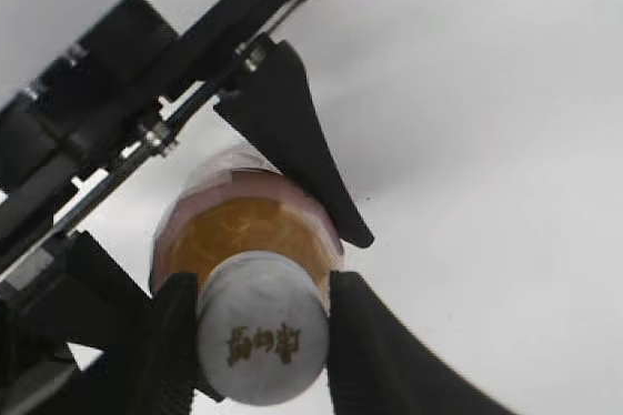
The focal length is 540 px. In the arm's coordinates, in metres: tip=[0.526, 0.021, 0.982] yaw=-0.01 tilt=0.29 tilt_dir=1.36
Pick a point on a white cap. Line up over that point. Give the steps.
White cap: at (262, 341)
Spot straight below the gripper: (265, 313)
Offset right in the image: about -0.001 m
Offset up in the image: about -0.004 m
Image right, in the arm's axes = (cos(yaw), sin(yaw)) = (cos(-0.01), sin(-0.01)) = (1.000, -0.010)
Image up, in the arm's axes = (-sin(yaw), cos(yaw)) = (0.010, 1.000)
Move = offset right * image right + offset up * image up = -0.001 * (1.000, -0.010) + (-0.004) * (0.010, 1.000) = (-0.001, -0.004) m
Goal = tip + move = (0.526, 0.021) + (-0.001, -0.004) = (0.525, 0.017) m
Distance to move = sqrt((-0.001)^2 + (-0.004)^2) = 0.004 m
Lined up before the move (within 0.02 m)? 0.004 < 0.02, so yes
